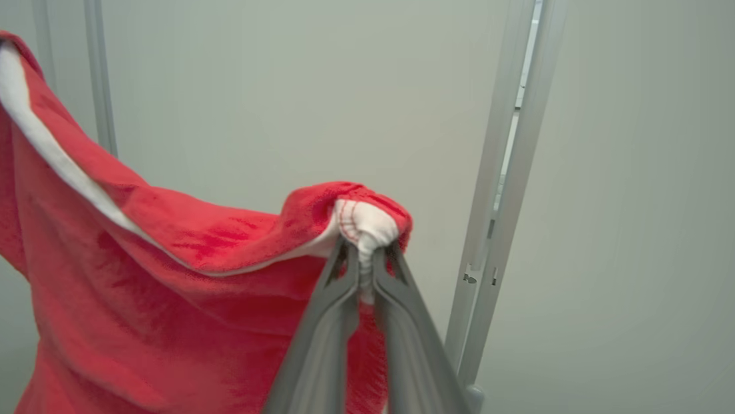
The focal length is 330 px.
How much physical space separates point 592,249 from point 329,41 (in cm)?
53.9

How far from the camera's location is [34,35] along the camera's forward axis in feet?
2.32

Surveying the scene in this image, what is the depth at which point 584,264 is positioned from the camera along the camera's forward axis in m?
0.51

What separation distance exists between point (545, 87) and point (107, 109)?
95.4cm

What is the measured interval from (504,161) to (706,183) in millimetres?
252

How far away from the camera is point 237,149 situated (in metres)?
0.69

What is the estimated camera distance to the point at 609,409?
1.697ft

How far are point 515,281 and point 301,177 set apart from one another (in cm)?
43.0

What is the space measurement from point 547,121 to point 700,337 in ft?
1.23

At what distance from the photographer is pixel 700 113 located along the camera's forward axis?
421 mm

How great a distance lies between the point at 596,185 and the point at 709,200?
0.434 feet

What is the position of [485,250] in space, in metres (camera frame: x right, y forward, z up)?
(0.199, 0.561, -0.073)

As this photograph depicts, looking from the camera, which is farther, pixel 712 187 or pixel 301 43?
pixel 301 43

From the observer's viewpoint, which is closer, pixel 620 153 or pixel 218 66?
pixel 620 153

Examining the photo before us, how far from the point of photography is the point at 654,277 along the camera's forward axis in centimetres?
47.1

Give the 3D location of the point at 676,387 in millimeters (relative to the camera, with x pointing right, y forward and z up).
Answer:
(457, 476, -266)

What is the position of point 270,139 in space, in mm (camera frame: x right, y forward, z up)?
(-195, 656, 136)

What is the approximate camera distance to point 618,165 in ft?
1.54

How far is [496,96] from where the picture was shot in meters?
0.50

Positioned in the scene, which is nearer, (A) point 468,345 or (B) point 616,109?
(B) point 616,109

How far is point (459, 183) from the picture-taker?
1.810 ft
